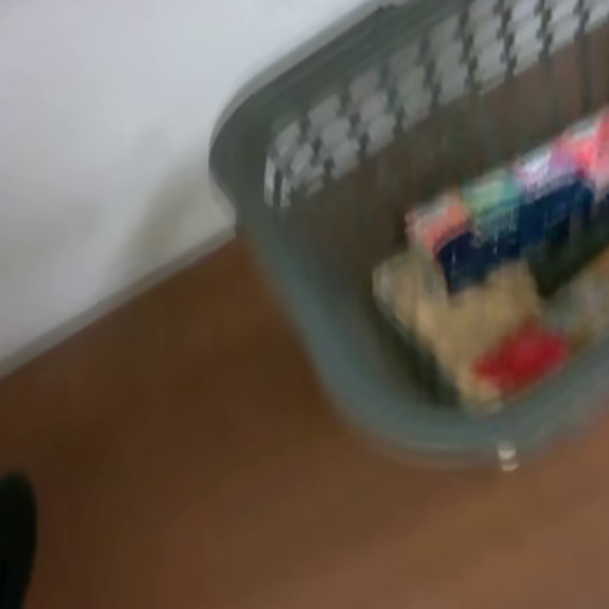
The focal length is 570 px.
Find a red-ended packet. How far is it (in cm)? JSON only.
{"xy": [532, 350], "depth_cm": 44.8}
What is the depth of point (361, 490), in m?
0.53
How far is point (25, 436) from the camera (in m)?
0.69
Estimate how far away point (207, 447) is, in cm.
60.0
